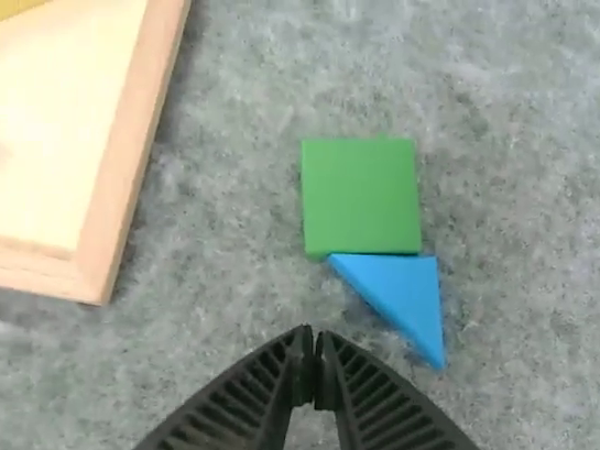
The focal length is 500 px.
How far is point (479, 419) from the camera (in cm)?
16.0
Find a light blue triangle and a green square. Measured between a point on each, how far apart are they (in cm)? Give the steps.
Light blue triangle: pixel (400, 300), depth ~ 14.8 cm
Green square: pixel (361, 197), depth ~ 15.1 cm
Offset across the image ~ 3.3 cm
Depth offset = 15.1 - 14.8 = 0.3 cm
Distance = sqrt(offset across the image**2 + depth offset**2) = sqrt(3.3**2 + 0.3**2) = 3.3 cm
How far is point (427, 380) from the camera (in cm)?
15.8
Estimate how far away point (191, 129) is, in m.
0.152
